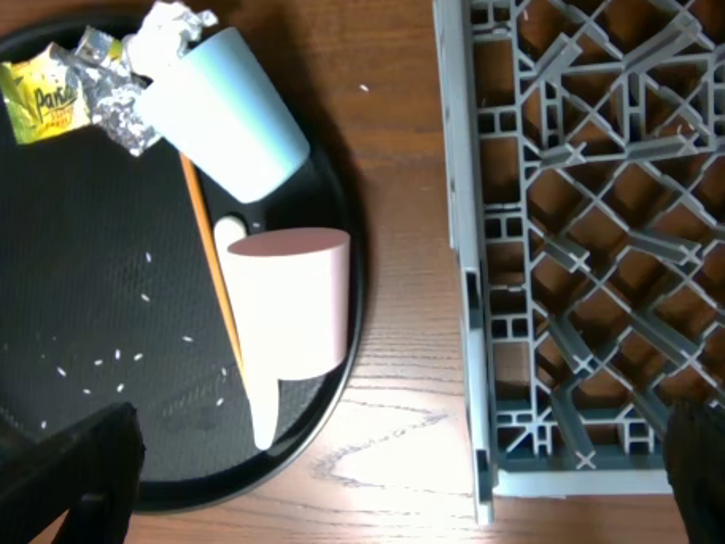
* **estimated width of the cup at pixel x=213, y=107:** 87 millimeters
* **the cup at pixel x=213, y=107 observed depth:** 294 millimeters
